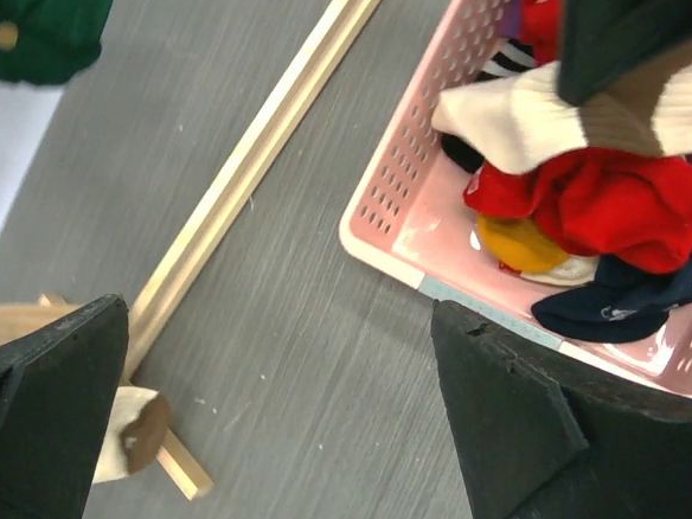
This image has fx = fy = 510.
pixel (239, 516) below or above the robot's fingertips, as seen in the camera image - Below
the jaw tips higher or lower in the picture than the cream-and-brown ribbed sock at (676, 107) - Lower
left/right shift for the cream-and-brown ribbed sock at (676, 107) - Right: 0.19 m
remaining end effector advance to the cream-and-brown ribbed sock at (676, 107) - 0.13 m
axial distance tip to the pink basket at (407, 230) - 0.18 m
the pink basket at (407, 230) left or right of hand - Right
